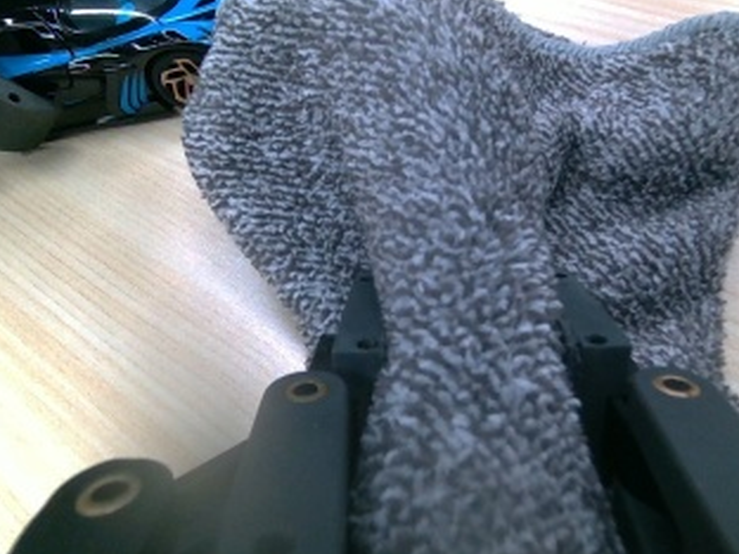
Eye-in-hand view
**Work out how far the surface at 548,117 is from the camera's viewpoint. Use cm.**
In camera coordinates, the surface at 548,117 has a depth of 10.4 cm.

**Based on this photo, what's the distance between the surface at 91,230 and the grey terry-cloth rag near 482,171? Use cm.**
A string stretched from the surface at 91,230 to the grey terry-cloth rag near 482,171 would measure 11.8 cm.

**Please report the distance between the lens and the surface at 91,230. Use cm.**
Along the camera's viewing axis, the surface at 91,230 is 15.1 cm out.

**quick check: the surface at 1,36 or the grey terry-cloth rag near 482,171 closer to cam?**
In the comparison between the surface at 1,36 and the grey terry-cloth rag near 482,171, the closer to the camera is the grey terry-cloth rag near 482,171.

